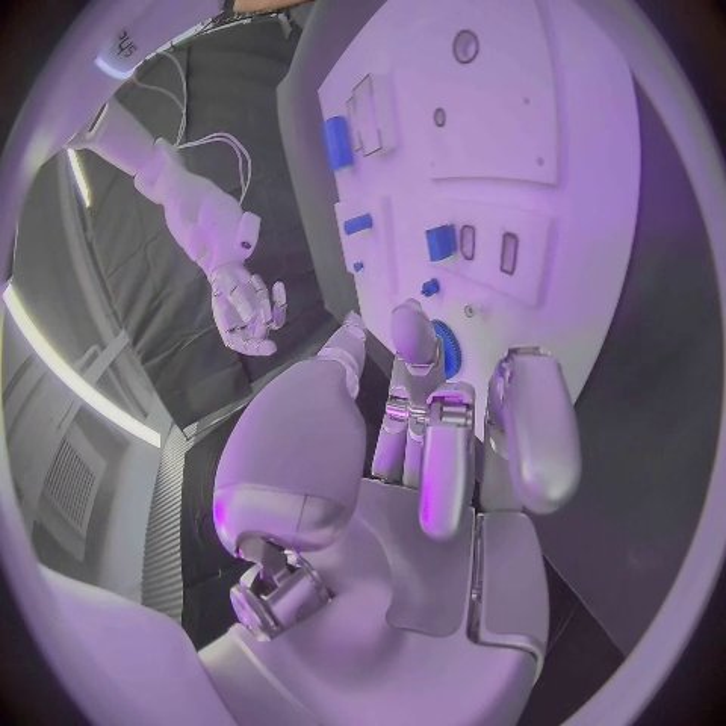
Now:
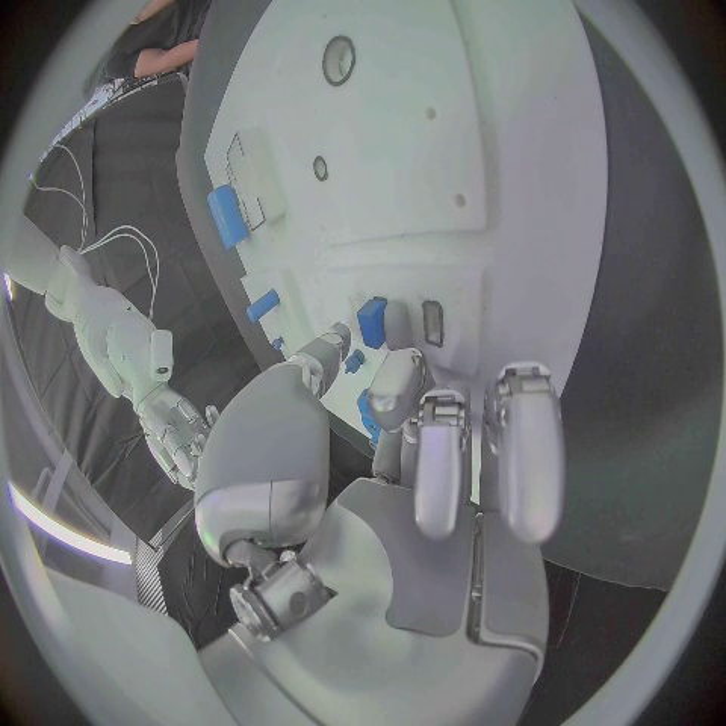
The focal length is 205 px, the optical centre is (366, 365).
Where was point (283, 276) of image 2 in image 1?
[383, 201]
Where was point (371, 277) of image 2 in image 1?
[465, 209]
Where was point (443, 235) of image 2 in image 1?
[526, 186]
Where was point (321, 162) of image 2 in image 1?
[441, 113]
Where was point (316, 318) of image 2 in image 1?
[403, 245]
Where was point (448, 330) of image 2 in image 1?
[519, 262]
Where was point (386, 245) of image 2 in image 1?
[481, 187]
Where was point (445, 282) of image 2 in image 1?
[523, 219]
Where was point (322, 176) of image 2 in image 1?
[440, 123]
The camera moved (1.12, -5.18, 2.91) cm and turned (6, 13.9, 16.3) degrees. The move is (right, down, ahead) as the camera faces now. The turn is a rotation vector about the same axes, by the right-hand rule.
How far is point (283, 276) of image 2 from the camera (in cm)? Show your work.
In image 1: (383, 201)
Lens distortion: too large to triangulate
Estimated depth: about 19.5 cm
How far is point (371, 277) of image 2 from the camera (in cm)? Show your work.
In image 1: (465, 209)
Lens distortion: too large to triangulate
Estimated depth: about 12.6 cm
